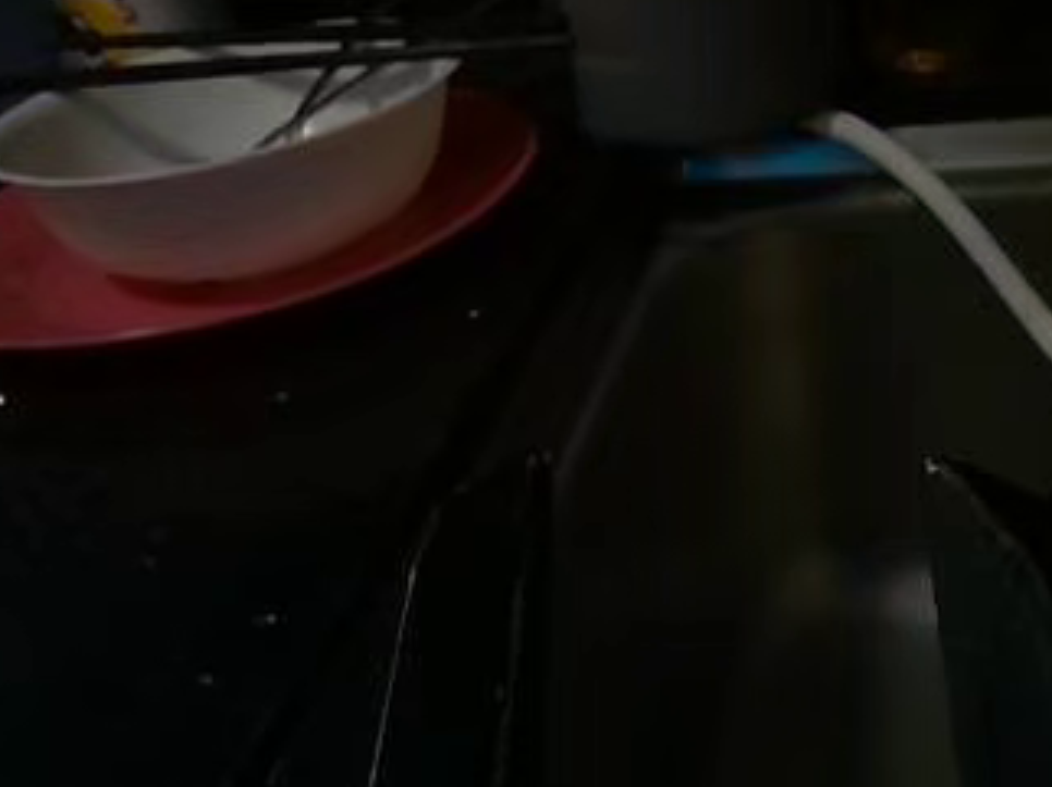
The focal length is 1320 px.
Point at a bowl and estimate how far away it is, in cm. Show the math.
Location: (155, 184)
Edges: (23, 195), (431, 163)
Size in pixels = √((431 - 23)² + (195 - 163)²) = 409 px
Actual size ≈ 12.1 cm
Depth = focal length · actual size / size in pixels = 1320 · 12.1 / 409 = 39.1 cm
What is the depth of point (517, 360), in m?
0.371
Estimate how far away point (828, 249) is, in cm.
49.9
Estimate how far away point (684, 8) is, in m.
0.461
